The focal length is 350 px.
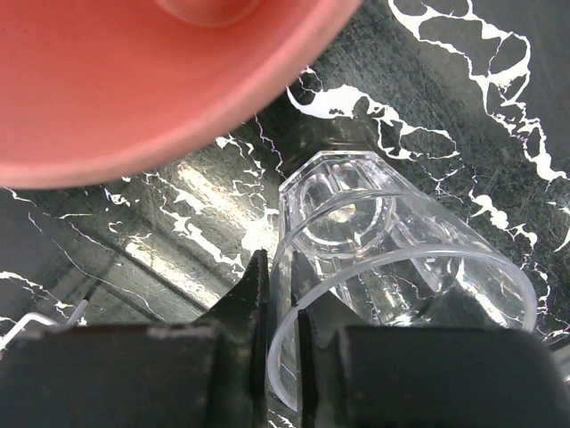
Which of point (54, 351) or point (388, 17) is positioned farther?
point (388, 17)

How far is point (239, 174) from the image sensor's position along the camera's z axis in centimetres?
17.5

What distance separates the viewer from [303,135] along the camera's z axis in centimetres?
16.6

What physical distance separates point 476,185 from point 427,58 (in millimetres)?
71

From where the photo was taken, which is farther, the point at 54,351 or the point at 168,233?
the point at 168,233

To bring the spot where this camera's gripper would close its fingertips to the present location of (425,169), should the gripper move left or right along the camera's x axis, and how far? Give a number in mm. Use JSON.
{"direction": "right", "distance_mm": 71}

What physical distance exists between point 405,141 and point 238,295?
11.6 cm

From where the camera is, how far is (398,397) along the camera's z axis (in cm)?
3.8

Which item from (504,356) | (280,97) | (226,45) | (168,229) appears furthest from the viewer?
(168,229)

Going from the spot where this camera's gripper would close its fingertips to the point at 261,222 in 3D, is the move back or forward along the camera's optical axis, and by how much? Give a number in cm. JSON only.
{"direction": "forward", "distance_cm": 3.9}

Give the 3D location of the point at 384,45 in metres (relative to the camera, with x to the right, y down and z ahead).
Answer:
(0.041, -0.074, 0.148)

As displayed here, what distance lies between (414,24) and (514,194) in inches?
4.11

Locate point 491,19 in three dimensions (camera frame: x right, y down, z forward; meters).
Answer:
(0.085, -0.083, 0.145)

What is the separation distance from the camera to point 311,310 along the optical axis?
0.090m

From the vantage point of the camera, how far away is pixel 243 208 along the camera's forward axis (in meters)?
0.184

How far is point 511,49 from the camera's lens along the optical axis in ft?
0.493

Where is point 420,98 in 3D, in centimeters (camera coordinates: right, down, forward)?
(6.1, -5.5, 15.9)

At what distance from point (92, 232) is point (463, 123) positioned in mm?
199

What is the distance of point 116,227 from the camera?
187mm

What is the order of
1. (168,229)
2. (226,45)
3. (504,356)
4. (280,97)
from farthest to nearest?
(168,229) → (280,97) → (226,45) → (504,356)

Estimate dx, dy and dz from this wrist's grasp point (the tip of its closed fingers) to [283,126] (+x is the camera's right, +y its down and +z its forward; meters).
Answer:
(-0.001, -0.062, 0.015)

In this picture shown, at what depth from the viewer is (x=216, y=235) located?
0.191m

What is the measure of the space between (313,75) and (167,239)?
114 millimetres

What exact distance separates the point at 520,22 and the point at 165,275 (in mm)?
213

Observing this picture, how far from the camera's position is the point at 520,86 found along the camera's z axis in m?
0.158

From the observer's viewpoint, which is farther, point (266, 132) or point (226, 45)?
point (266, 132)

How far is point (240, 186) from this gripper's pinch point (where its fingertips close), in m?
0.051
